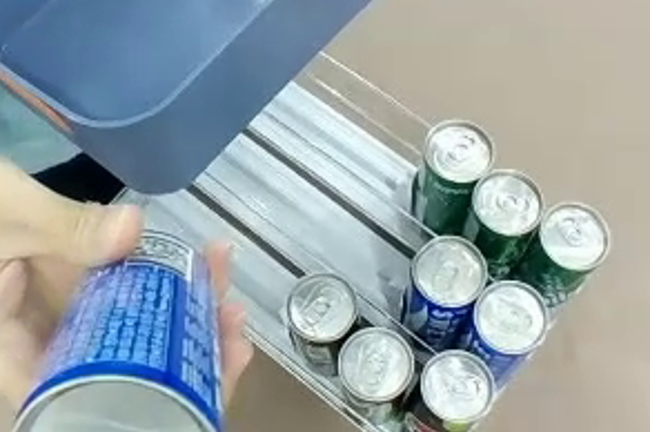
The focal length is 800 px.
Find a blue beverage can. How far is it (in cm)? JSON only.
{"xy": [508, 317], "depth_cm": 51.6}
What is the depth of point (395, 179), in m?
0.705
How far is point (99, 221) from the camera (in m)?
0.259
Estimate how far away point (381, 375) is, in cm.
53.6
